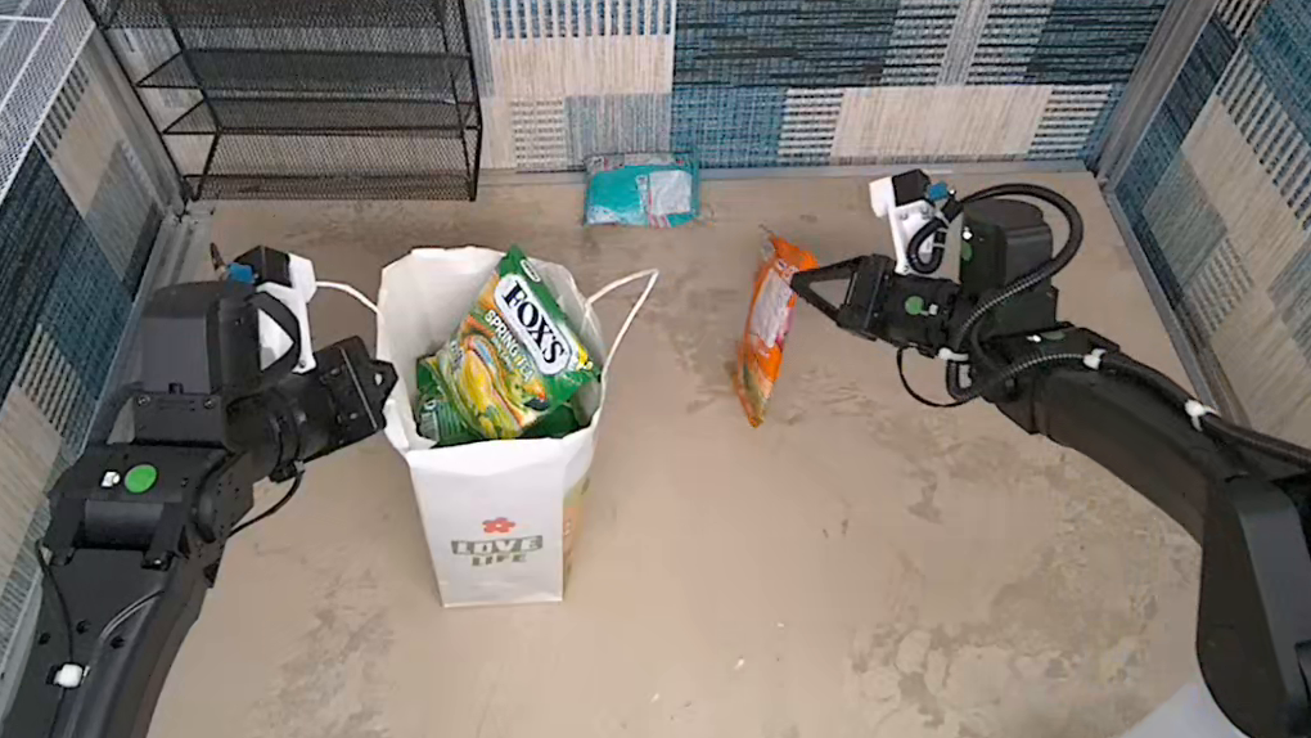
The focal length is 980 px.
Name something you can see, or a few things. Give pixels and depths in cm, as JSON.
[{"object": "teal tissue pack", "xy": [613, 193], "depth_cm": 118.7}, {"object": "black wire shelf rack", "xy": [278, 53], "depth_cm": 112.5}]
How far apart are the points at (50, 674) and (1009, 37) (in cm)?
111.6
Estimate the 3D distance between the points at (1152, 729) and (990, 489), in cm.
37.2
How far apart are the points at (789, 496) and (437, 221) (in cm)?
53.2
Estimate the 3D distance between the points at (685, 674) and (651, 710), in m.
0.042
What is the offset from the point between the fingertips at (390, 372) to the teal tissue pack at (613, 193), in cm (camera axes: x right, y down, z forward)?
17.5, -17.2, 43.8
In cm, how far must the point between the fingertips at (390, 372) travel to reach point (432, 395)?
11.8
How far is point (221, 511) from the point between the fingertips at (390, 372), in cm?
24.9
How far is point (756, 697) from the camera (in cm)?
84.4
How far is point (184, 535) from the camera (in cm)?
47.5
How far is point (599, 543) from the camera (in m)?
0.935
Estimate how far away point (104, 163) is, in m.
1.123
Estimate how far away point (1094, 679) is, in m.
0.850
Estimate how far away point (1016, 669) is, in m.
0.856
